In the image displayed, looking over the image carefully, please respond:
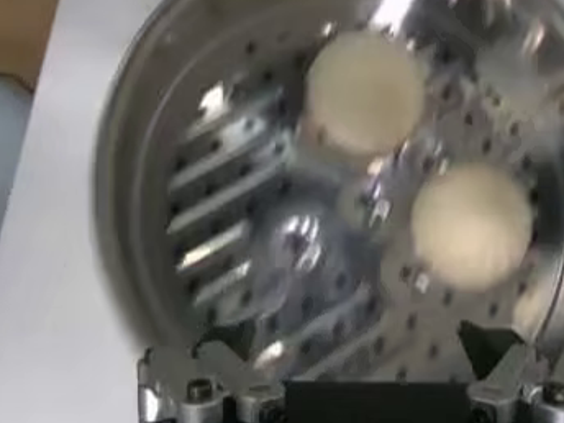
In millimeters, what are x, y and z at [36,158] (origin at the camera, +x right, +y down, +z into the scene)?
(-219, -48, 506)

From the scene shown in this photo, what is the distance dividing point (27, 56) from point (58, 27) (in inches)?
31.59

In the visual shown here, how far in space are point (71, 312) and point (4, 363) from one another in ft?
0.212

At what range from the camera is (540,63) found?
33.5cm

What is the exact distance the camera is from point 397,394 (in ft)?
0.517

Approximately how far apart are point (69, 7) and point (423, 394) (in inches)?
20.39

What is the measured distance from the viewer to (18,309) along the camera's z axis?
1.556ft

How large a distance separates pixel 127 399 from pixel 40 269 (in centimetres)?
13.3

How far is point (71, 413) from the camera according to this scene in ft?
1.491

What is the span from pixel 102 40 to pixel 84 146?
10.6cm

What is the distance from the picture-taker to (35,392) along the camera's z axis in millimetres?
457

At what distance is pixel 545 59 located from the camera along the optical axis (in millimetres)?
332

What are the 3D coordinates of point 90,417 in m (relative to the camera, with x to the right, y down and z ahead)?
(-0.154, 0.167, 0.454)

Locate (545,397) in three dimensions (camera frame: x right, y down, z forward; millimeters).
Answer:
(75, 53, 146)

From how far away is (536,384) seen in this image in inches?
6.06

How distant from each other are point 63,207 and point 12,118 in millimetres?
587

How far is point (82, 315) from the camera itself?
47.0 cm

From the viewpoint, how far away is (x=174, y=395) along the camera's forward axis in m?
0.151
